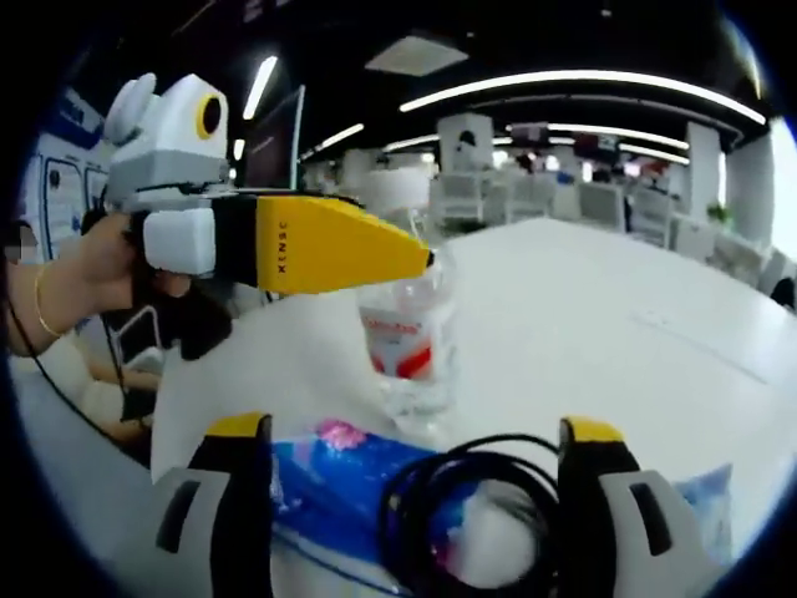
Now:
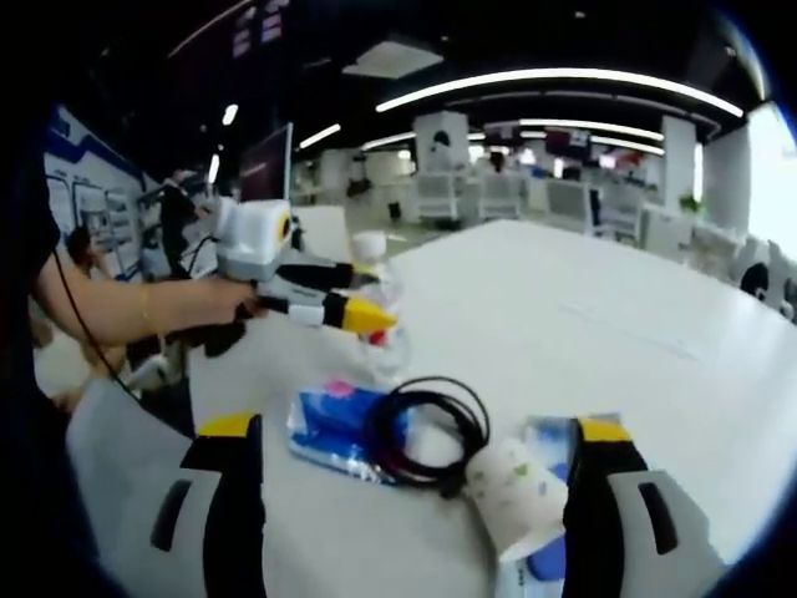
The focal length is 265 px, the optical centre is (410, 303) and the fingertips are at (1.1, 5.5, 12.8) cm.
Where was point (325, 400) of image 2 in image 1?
[318, 456]
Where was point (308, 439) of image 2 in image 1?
[289, 510]
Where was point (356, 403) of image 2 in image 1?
[368, 466]
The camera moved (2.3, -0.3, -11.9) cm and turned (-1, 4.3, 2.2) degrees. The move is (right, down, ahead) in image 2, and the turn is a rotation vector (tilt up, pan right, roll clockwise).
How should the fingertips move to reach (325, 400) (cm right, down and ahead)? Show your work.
Same point in image 1: (318, 456)
Lens distortion: too large to triangulate
Estimated depth ≈ 26.7 cm
Right of the camera ≈ -9.4 cm
Down from the camera ≈ 10.7 cm
From the fingertips = (right, down, depth) - fingertips = (-9.4, 10.7, 26.7) - (1.1, 5.5, 12.8) = (-10.5, 5.2, 13.9) cm
Is that point where the fingertips would close? no
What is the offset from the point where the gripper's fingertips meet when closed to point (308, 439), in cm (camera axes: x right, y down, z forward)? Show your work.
Same point in image 1: (289, 510)
Lens distortion: too large to triangulate
Estimated depth ≈ 23.1 cm
Right of the camera ≈ -10.6 cm
Down from the camera ≈ 14.0 cm
From the fingertips = (right, down, depth) - fingertips = (-10.6, 14.0, 23.1) - (1.1, 5.5, 12.8) = (-11.7, 8.5, 10.3) cm
Is that point where the fingertips would close? no
